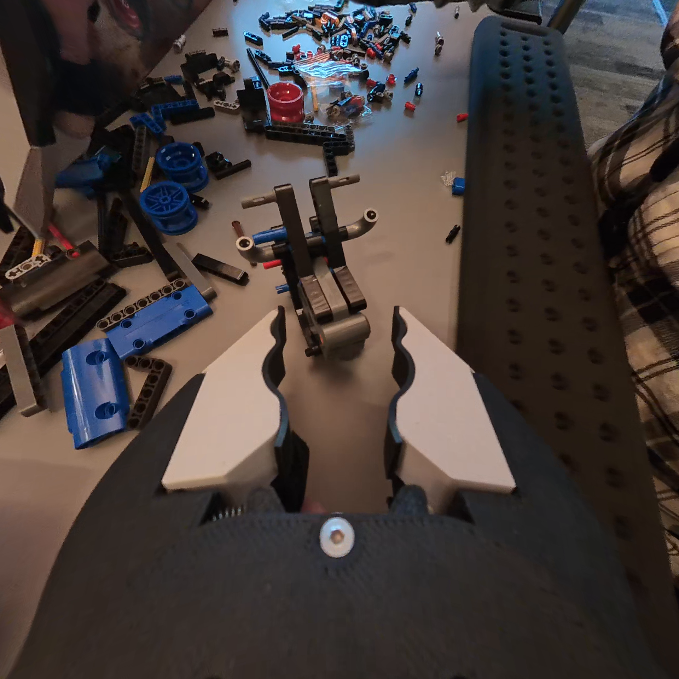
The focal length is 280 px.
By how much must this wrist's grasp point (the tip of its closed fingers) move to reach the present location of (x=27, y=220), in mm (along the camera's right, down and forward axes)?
(-185, -55, 17)

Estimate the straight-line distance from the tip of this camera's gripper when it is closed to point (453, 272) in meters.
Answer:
0.102

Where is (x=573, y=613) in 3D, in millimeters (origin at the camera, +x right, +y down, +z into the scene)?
(34, 40, 42)

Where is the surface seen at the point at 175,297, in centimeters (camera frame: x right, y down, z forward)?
(-10.3, -2.6, 17.8)

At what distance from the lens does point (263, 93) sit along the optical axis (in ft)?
0.830

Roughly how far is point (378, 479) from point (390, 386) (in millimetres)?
51

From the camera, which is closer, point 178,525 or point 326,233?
point 178,525

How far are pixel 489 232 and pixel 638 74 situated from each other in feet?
8.956

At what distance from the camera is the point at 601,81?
5.408 feet

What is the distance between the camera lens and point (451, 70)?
30.8cm

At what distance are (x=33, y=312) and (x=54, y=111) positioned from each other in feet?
0.357

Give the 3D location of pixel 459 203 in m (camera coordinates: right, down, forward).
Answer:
(0.097, -0.111, 0.232)

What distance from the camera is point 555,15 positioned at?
1.225ft

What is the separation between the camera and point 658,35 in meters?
1.924

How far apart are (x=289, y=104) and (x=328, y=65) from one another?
0.080 metres

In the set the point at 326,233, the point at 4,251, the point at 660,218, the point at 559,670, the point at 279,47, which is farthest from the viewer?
the point at 279,47

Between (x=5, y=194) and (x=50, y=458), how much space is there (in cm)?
14.4

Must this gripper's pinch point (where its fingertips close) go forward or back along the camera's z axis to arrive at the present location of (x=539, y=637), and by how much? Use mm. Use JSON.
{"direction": "back", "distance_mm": 113}

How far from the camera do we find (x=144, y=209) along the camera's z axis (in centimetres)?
18.6

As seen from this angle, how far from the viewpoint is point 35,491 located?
139mm

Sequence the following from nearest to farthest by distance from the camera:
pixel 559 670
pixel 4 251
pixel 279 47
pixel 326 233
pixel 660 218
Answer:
1. pixel 559 670
2. pixel 326 233
3. pixel 660 218
4. pixel 4 251
5. pixel 279 47

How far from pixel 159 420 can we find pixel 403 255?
18.3 centimetres

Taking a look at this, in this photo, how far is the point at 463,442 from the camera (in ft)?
0.229

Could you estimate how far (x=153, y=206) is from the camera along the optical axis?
19.1 centimetres

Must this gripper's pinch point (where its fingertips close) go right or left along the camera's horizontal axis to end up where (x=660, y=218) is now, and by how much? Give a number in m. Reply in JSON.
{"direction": "right", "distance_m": 0.184}

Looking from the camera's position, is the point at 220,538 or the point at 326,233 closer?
the point at 220,538
